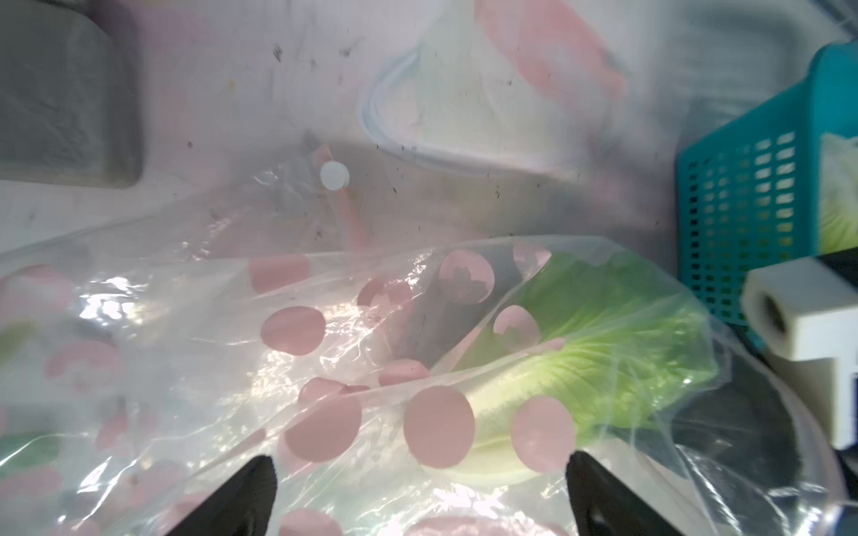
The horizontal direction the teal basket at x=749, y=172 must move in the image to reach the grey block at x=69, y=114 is left.
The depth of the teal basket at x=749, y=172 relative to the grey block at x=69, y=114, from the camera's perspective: farther.
